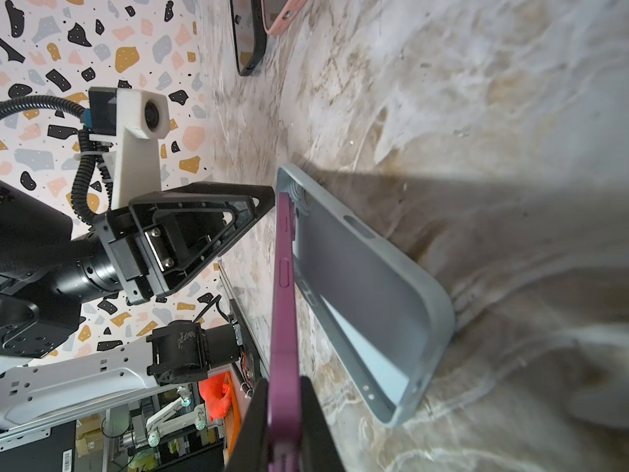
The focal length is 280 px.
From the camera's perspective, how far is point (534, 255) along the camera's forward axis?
0.258 feet

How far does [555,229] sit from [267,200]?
0.603 feet

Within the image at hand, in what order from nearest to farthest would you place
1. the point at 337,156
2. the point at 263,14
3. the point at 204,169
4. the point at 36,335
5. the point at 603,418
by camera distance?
the point at 603,418
the point at 337,156
the point at 263,14
the point at 36,335
the point at 204,169

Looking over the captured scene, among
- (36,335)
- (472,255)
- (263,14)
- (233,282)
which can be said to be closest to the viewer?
(472,255)

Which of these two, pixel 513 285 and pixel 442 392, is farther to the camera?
pixel 442 392

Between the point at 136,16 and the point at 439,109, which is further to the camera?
the point at 136,16

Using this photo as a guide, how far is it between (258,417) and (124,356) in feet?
1.44

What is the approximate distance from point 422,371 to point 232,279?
0.51 metres

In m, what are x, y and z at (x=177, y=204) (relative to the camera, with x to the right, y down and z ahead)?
(-0.092, -0.019, 0.178)

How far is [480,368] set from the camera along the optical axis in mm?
96

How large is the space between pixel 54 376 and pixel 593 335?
1.745 ft

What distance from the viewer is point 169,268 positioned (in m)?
0.18

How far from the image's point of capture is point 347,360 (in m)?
0.16

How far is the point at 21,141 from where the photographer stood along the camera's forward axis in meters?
0.54

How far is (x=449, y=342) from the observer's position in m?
0.10

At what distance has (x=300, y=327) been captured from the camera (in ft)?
0.78

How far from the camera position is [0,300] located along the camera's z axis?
0.687ft

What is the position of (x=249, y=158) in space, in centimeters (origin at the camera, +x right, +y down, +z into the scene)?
(-7.7, -8.5, 32.0)

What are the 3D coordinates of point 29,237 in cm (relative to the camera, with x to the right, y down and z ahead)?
(-20.3, 0.1, 17.9)

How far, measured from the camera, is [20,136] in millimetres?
535

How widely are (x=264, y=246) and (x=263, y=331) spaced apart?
124 mm

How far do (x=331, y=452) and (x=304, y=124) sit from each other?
0.17 m
